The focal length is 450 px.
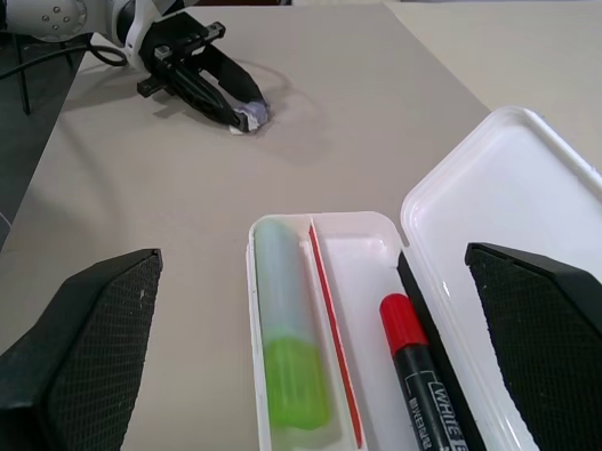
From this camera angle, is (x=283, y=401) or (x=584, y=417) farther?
(x=283, y=401)

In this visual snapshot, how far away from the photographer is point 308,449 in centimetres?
19.5

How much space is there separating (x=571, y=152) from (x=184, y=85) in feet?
0.95

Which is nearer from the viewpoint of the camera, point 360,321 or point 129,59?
point 360,321

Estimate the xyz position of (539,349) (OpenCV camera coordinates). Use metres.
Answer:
(0.040, 0.021, 0.078)

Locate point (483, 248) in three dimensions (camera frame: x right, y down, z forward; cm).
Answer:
(4.1, 0.5, 10.2)

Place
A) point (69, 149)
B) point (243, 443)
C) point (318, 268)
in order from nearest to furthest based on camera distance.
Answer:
point (243, 443)
point (318, 268)
point (69, 149)

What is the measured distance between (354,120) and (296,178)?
0.10m

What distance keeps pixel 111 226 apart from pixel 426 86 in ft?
1.09

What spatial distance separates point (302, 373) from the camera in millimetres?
202

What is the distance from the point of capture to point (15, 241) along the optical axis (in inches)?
10.72

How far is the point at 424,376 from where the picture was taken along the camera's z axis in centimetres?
19.4

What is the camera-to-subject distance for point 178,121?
37.9 centimetres

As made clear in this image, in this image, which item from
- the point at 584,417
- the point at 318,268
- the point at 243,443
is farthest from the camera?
the point at 318,268

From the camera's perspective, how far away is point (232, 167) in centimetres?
34.0

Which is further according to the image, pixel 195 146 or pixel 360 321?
pixel 195 146

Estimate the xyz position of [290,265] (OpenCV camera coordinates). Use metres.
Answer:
(-0.006, 0.022, 0.250)

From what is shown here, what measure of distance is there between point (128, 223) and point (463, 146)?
0.678ft

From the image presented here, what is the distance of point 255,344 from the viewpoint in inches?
8.60

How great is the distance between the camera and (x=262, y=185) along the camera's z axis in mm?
329

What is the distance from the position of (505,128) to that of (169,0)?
0.25 meters

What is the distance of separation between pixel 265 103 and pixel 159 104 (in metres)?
0.10

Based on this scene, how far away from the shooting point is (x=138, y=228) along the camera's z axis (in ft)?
0.93
